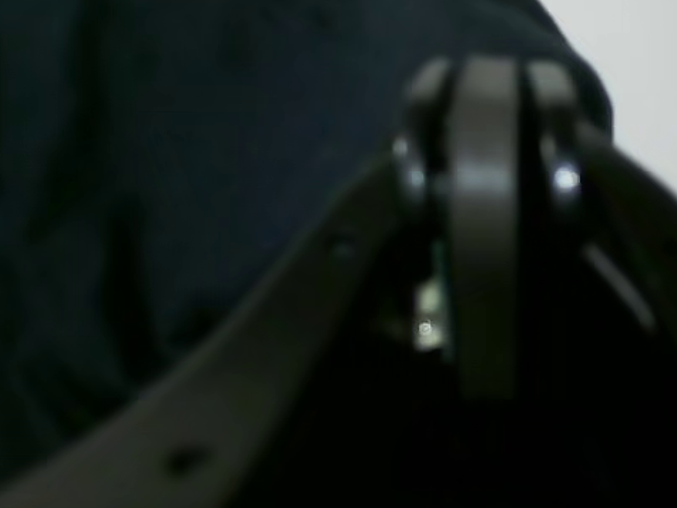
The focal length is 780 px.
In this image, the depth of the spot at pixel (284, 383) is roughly 0.068 m.
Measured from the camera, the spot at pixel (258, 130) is 0.189 m away.
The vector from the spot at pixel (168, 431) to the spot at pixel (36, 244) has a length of 0.124 m.
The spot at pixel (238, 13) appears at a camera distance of 0.196 m.
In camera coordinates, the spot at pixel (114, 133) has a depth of 0.186 m.
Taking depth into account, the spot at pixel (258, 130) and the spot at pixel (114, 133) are 0.031 m apart.
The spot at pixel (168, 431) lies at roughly 0.065 m from the camera.
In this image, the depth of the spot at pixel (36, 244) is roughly 0.179 m.
